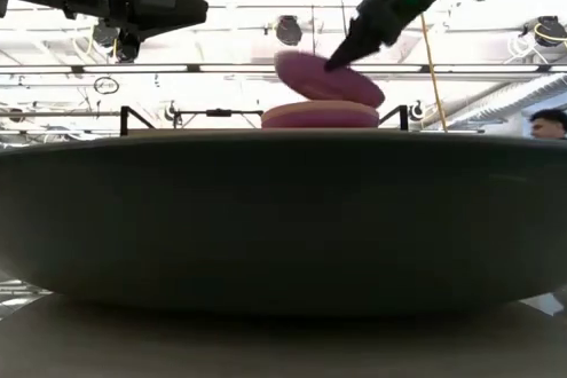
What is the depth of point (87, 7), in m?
0.376
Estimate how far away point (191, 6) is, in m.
0.385
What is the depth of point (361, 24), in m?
0.476
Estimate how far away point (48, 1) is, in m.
0.374
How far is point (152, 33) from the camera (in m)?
0.415
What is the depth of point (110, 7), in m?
0.376
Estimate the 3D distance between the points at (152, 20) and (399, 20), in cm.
27.2
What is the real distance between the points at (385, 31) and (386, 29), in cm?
0.3
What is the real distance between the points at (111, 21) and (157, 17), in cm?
4.8
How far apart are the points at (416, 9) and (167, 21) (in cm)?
30.8
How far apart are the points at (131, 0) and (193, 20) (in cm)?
6.7
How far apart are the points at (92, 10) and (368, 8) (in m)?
0.295
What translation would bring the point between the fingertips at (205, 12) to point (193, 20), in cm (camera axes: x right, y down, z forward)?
-1.4, 0.7, 0.5
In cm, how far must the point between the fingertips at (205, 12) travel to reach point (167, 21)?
4.3
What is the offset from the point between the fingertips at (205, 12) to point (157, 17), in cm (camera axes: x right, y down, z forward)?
-5.3, 0.5, 0.3
